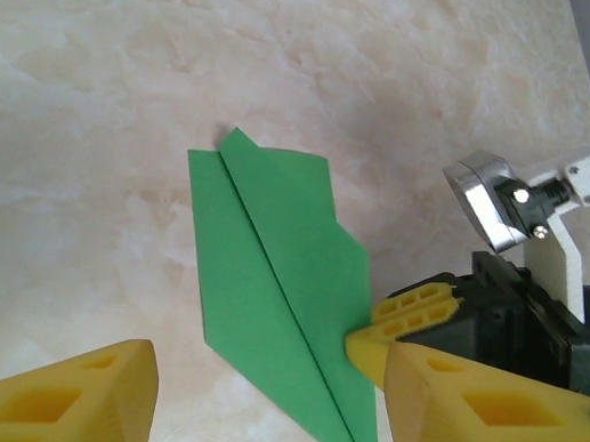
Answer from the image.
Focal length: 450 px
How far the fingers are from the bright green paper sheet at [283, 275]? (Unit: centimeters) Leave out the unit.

16.0

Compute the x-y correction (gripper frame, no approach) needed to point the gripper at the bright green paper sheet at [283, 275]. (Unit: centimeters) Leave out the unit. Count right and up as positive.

(0.7, -7.7)

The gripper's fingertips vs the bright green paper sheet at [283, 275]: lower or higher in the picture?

lower

